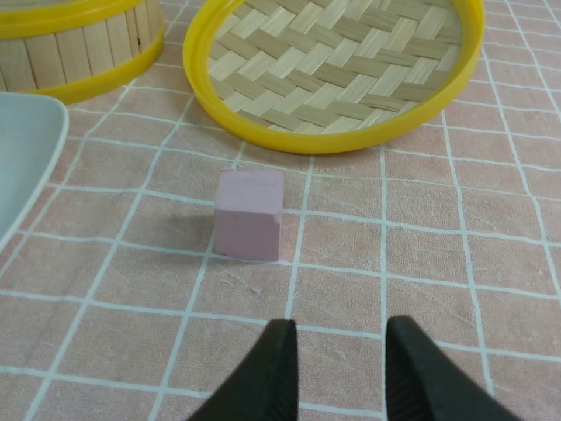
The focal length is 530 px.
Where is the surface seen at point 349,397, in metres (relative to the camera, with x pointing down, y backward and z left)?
(0.081, -0.227, -0.030)

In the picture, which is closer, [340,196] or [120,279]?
[120,279]

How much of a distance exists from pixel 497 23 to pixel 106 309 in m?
0.48

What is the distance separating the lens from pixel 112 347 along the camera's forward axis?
0.801 ft

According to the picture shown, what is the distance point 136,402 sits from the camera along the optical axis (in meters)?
0.23

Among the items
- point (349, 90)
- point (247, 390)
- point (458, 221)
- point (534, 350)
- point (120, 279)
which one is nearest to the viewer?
point (247, 390)

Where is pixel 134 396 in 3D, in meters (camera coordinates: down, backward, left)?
(0.078, -0.227, 0.061)

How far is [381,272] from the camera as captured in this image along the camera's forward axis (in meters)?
0.28

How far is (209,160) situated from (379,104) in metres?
0.13

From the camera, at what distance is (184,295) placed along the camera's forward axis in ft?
0.88

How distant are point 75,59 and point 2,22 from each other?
0.156ft

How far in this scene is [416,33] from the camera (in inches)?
15.98

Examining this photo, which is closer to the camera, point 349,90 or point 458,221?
point 458,221

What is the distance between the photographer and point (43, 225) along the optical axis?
0.30 metres

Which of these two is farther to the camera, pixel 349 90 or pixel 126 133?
pixel 349 90

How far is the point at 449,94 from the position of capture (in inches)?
13.75

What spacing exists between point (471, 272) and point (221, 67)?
0.25 m

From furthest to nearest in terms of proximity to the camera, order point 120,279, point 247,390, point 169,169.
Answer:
point 169,169 > point 120,279 > point 247,390

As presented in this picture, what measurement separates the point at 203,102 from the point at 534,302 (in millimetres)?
250

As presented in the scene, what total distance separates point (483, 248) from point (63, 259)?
0.23m

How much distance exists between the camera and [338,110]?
0.38 meters

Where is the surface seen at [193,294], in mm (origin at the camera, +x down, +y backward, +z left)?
(42, -267, 43)

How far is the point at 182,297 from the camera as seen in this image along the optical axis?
0.27m
